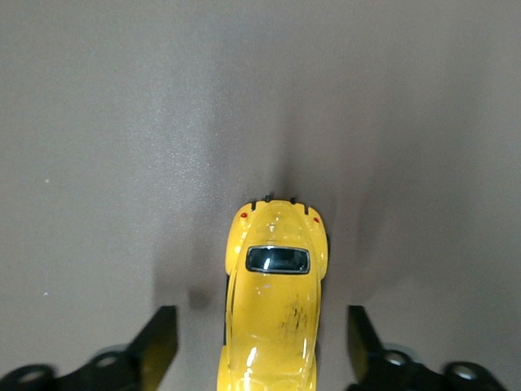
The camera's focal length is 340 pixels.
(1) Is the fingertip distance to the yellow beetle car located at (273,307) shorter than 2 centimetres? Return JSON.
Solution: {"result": false}
